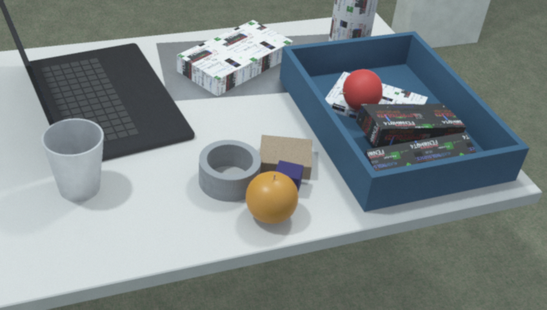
From where the picture was taken, the box at <419, 151> is about 1.2 m away.
The photo places the spot at pixel <340, 287> at a depth of 1.8 m.
From where the picture was taken, the spot at pixel <277, 64> is about 1.4 m away.
From where the picture was taken, the spot at pixel <387, 39> is about 1.4 m away.
Comparing the spot at pixel <15, 148> and the spot at pixel <417, 270>, the more distant object is the spot at pixel <417, 270>.
